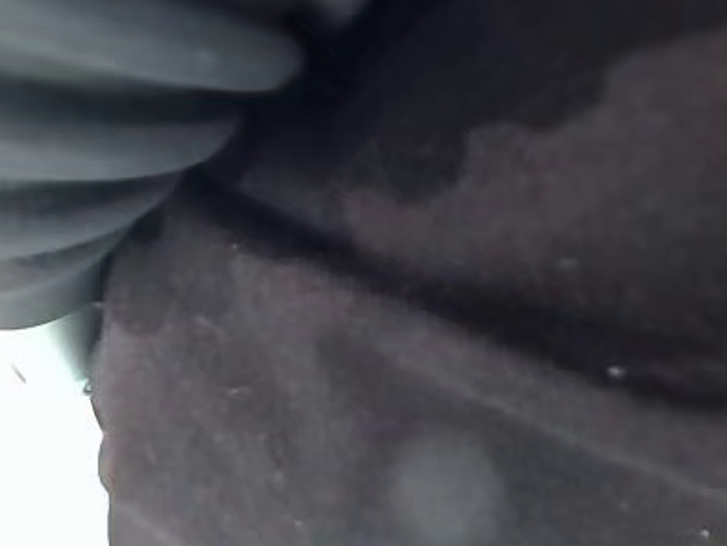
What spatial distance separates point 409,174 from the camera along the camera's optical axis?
0.212ft

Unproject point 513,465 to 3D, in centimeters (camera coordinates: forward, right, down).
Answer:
(6.6, 1.7, 2.2)

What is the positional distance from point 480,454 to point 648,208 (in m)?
0.033

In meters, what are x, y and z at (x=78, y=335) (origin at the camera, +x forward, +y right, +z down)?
(0.105, -0.054, 0.012)

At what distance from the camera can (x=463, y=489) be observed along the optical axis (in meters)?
0.069

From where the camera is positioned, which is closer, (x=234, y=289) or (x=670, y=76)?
(x=670, y=76)

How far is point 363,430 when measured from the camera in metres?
0.072

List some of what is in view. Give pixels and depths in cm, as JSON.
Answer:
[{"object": "black cloth", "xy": [592, 335], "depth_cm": 6.2}]

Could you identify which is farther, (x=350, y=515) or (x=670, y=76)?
(x=350, y=515)

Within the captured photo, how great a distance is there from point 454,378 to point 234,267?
1.23 inches

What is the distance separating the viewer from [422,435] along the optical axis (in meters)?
0.069

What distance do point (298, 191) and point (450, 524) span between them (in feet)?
0.148

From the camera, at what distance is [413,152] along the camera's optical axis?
0.064 m

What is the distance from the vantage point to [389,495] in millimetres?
72

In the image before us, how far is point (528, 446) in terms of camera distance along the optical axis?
0.213 ft

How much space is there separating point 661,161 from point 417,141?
25 millimetres

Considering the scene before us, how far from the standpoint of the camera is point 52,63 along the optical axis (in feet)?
0.158
